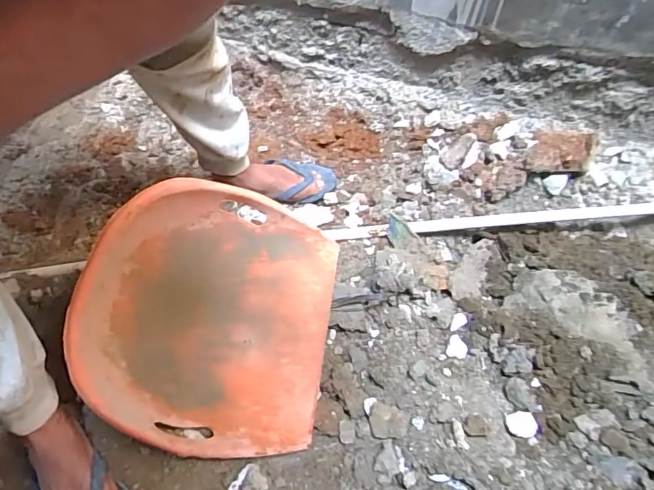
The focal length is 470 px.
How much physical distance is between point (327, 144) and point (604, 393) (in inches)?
31.28

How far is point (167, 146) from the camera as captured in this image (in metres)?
1.16

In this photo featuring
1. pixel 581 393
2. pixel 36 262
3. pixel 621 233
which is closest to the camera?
pixel 581 393

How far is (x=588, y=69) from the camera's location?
1110 millimetres

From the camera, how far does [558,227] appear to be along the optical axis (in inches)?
42.00

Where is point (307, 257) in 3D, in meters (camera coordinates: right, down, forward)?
(-0.039, 0.024, 0.901)

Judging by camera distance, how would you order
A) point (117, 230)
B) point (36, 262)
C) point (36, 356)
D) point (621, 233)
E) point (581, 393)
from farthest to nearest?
1. point (621, 233)
2. point (36, 262)
3. point (581, 393)
4. point (117, 230)
5. point (36, 356)

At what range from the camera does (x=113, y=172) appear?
1105 millimetres

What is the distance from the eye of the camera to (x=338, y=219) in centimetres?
100.5

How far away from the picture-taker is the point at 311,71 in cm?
126.4

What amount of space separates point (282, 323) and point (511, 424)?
408 millimetres

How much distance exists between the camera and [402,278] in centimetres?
85.5

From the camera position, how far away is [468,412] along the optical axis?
2.524 ft

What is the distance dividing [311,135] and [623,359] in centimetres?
82.9

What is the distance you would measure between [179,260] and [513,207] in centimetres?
70.5

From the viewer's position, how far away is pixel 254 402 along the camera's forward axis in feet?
2.49

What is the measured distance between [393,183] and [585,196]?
1.403 ft

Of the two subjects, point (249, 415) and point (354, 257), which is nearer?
point (249, 415)

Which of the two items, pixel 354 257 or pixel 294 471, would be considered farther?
pixel 354 257

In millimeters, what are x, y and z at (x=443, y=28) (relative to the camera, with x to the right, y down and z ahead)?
(258, -484, 1080)

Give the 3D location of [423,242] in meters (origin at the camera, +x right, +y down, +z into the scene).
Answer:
(0.192, -0.005, 0.966)

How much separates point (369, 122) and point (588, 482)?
88.2 cm

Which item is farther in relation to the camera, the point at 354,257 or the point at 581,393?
the point at 354,257
